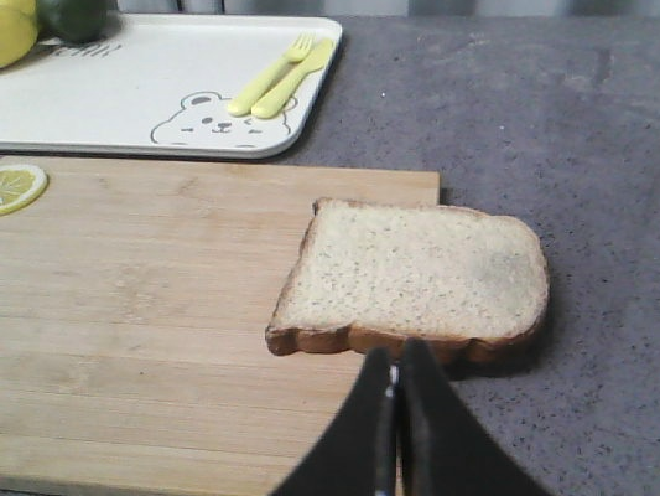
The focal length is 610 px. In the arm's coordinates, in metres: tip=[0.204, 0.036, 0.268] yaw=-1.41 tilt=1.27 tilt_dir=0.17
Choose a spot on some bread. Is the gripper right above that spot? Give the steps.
Bread: pixel (447, 275)
Where the gripper would land: below the image
Gap right in the image ≈ 0.018 m
Gap up in the image ≈ 0.163 m
Image right, in the arm's axes = (cos(yaw), sin(yaw)) = (cos(-1.41), sin(-1.41)) = (0.160, -0.987)
Image up, in the arm's axes = (-sin(yaw), cos(yaw)) = (0.987, 0.160)
Move = gap right · image right + gap up · image up = 0.018 · (0.160, -0.987) + 0.163 · (0.987, 0.160) = (0.164, 0.008) m
Goal = tip + move = (0.204, 0.036) + (0.164, 0.008) = (0.368, 0.044) m
Length of the move = √(0.164² + 0.008²) = 0.164 m
Lined up (within 0.02 m)? 0.164 ≥ 0.02, so no
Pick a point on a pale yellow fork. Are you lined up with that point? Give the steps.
Pale yellow fork: pixel (240, 107)
Where the gripper would land: below the image
Gap right in the image ≈ -0.139 m
Gap up in the image ≈ 0.394 m
Image right, in the arm's axes = (cos(yaw), sin(yaw)) = (cos(-1.41), sin(-1.41)) = (0.160, -0.987)
Image up, in the arm's axes = (-sin(yaw), cos(yaw)) = (0.987, 0.160)
Move = gap right · image right + gap up · image up = -0.139 · (0.160, -0.987) + 0.394 · (0.987, 0.160) = (0.367, 0.200) m
Goal = tip + move = (0.204, 0.036) + (0.367, 0.200) = (0.571, 0.236) m
Length of the move = √(0.367² + 0.200²) = 0.418 m
Lined up (within 0.02 m)? 0.418 ≥ 0.02, so no
